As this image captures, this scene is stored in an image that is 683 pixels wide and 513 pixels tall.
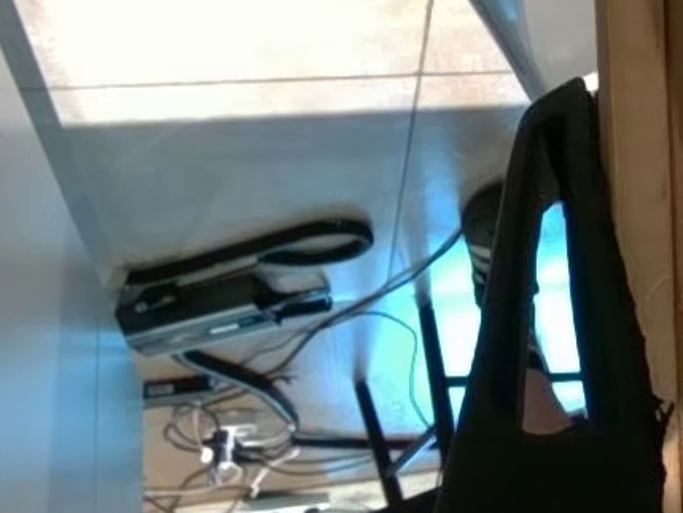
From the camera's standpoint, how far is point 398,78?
45.88 inches

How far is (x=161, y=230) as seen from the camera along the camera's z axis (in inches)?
56.49

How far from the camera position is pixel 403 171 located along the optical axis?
135.4cm

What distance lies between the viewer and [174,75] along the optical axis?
3.693ft

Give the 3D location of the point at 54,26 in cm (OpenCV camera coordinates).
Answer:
(-26.5, -22.0, 104.2)

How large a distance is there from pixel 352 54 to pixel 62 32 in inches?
11.07

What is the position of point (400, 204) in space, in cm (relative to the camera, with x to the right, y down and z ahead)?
(8.2, -7.1, 143.5)

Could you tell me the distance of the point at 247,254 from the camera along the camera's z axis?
152.0 cm

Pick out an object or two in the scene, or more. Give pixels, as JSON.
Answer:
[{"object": "chopsticks", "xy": [667, 56]}]

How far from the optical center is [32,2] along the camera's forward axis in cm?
100.7

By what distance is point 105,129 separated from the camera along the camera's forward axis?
1206mm

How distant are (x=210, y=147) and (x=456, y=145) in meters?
0.29

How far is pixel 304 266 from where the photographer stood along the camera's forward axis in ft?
5.07
